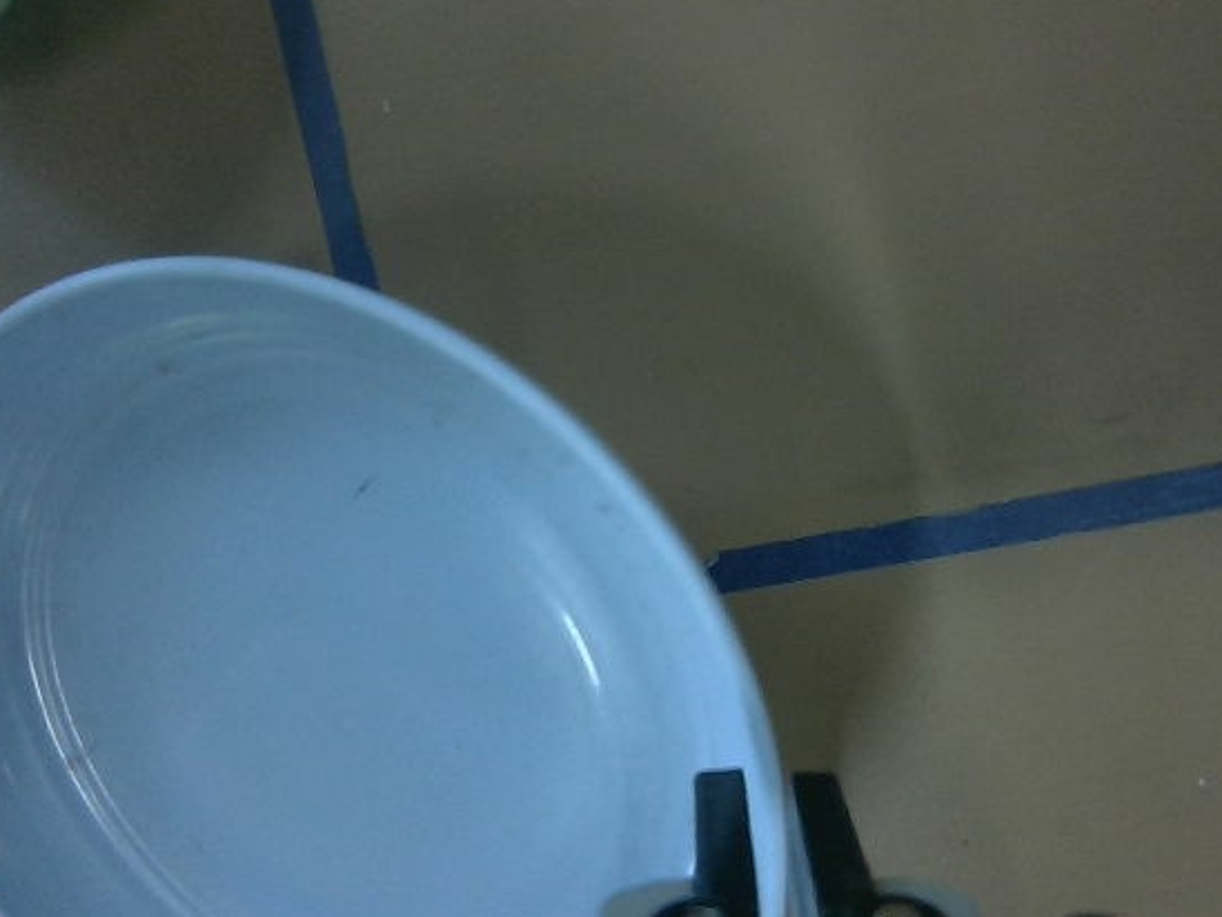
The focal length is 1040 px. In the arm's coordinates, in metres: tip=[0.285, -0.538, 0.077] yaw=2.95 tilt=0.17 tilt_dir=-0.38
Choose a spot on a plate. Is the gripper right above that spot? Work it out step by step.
Plate: at (359, 677)
Spot straight below the gripper: (797, 685)
Error right in the picture ≈ -0.096 m
Error up in the picture ≈ 0.006 m
Picture right, in the arm's axes = (cos(yaw), sin(yaw)) = (cos(2.95), sin(2.95)) = (-0.982, 0.190)
Picture up, in the arm's axes = (-sin(yaw), cos(yaw)) = (-0.190, -0.982)
Move = error right · picture right + error up · picture up = -0.096 · (-0.982, 0.190) + 0.006 · (-0.190, -0.982) = (0.093, -0.024) m
Target = tip + move = (0.285, -0.538) + (0.093, -0.024) = (0.378, -0.562) m
Length of the move = √(0.093² + (-0.024)²) = 0.096 m
Lined up (within 0.02 m)? 0.096 ≥ 0.02, so no
